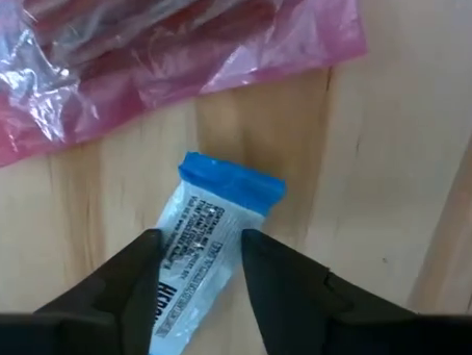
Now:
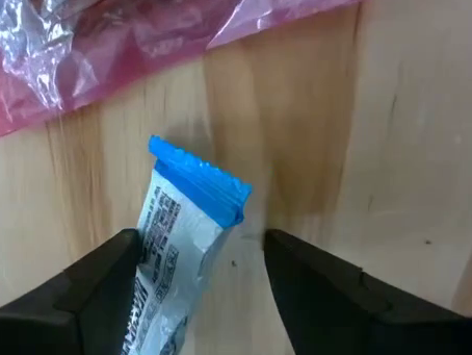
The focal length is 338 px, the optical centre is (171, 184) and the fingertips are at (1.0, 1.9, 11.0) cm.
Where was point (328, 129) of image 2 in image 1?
[303, 163]
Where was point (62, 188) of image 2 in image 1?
[61, 211]
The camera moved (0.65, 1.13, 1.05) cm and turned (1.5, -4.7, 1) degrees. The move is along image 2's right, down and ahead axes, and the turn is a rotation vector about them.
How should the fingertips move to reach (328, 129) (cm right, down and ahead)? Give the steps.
Match in image 1: (303, 163)
Lens distortion: small
With the camera's turn undone = (303, 163) rotated by (-1.5, 4.7, -1) degrees = (336, 169)
Disparity in y = 169 - 129 = 40 px
Pixels from centre = 169 - 184 = -15 px
Depth = (focal length * move down - pixels from centre * move ahead) / disparity = (338 * 1.13 - (-15) * 1.05) / 40 = (381.94 - (-15.75)) / 40 = 397.69 / 40 = 9.9 cm
Right of the camera = (x - centre x) * depth / focal length = (328 - 171) * 9.9 / 338 = 4.6 cm
Down from the camera = (y - centre y) * depth / focal length = (129 - 184) * 9.9 / 338 = -1.6 cm
Offset = (right, down, depth) - fingertips = (4.6, -1.6, 9.9) - (1.0, 1.9, 11.0) = (3.6, -3.5, -1.1) cm
Between the fingers? no
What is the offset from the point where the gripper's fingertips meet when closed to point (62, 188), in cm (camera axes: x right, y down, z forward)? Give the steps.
Match in image 1: (61, 211)
Lens distortion: small
With the camera's turn undone = (61, 211) rotated by (-1.5, 4.7, -1) degrees = (91, 221)
Disparity in y = 221 - 188 = 33 px
Pixels from centre = 221 - 184 = 37 px
Depth = (focal length * move down - pixels from centre * move ahead) / disparity = (338 * 1.13 - 37 * 1.05) / 33 = (381.94 - 38.85) / 33 = 343.09 / 33 = 10.4 cm
Right of the camera = (x - centre x) * depth / focal length = (62 - 171) * 10.4 / 338 = -3.4 cm
Down from the camera = (y - centre y) * depth / focal length = (188 - 184) * 10.4 / 338 = 0.1 cm
Offset = (right, down, depth) - fingertips = (-3.4, 0.1, 10.4) - (1.0, 1.9, 11.0) = (-4.4, -1.8, -0.6) cm
Between the fingers? no
